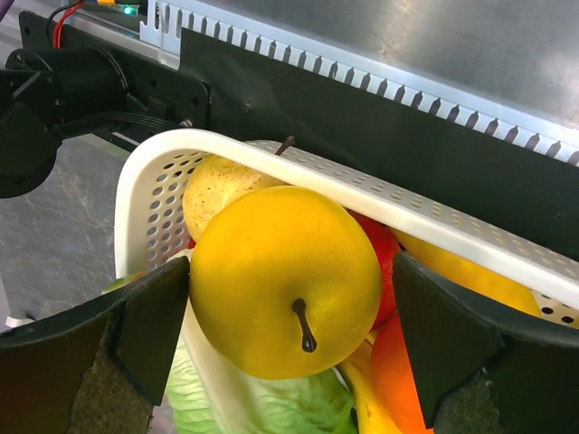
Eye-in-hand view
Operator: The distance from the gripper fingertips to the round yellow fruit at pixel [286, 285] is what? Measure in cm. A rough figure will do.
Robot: 3 centimeters
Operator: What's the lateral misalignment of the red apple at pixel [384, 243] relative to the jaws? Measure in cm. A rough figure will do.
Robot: right by 5 centimeters
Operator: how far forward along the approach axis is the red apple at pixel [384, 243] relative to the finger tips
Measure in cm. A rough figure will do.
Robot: 4 centimeters
